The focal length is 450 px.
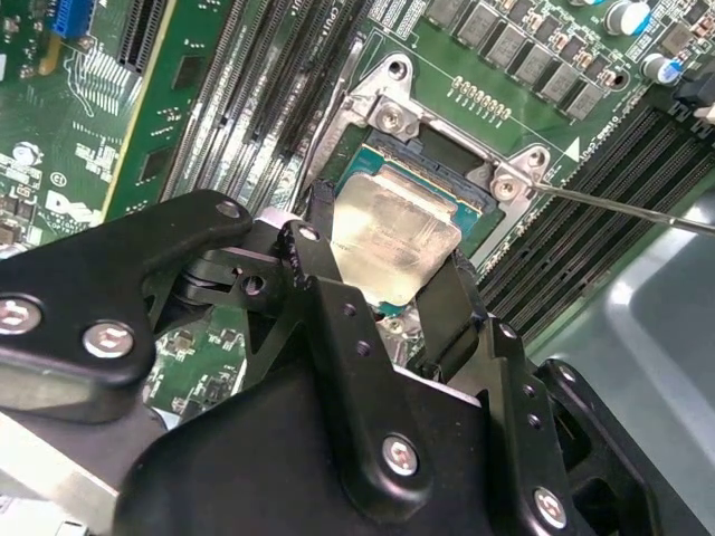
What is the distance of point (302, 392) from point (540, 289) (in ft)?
0.44

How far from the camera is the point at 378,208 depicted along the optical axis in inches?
5.42

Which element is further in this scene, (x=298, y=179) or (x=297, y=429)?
(x=298, y=179)

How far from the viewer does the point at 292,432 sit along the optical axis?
65 mm

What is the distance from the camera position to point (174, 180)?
0.487 feet

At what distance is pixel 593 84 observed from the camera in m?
0.14

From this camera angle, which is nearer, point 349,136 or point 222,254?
point 222,254

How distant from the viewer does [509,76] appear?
13.4 centimetres

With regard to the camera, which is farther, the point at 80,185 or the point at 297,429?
the point at 80,185

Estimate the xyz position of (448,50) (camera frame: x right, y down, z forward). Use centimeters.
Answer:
(2.8, -6.4, 13.0)

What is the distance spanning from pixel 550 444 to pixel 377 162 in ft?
0.29

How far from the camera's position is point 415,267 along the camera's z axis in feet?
0.49

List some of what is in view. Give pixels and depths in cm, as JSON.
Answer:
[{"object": "cpu", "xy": [394, 230], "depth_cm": 14.2}, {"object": "thin locking lever", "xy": [620, 209], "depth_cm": 15.5}]

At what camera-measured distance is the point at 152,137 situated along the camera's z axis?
12.1 centimetres

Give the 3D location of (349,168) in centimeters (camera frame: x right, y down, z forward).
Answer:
(-0.2, -3.0, 13.4)

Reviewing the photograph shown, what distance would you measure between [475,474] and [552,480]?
1.2 cm

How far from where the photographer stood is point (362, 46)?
12.9 cm

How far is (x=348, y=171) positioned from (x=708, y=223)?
0.433ft
